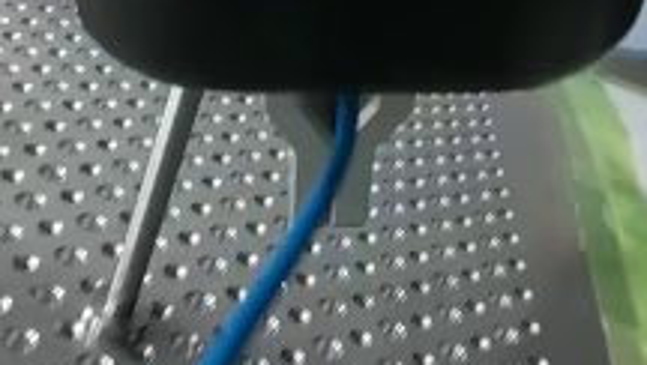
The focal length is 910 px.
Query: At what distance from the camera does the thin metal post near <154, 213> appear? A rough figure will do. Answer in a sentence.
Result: The camera sees the thin metal post near <154, 213> at a depth of 23 cm.
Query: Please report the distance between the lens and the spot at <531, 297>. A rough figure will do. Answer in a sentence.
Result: Relative to the camera, the spot at <531, 297> sits at a depth of 34 cm.
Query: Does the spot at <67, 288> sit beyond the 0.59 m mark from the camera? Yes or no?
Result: no
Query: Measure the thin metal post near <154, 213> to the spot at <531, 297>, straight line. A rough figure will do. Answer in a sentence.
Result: The straight-line distance between the thin metal post near <154, 213> and the spot at <531, 297> is 17 cm.
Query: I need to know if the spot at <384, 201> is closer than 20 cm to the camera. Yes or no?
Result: no
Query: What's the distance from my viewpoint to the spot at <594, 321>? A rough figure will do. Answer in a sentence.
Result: The z-distance from the camera to the spot at <594, 321> is 34 cm.
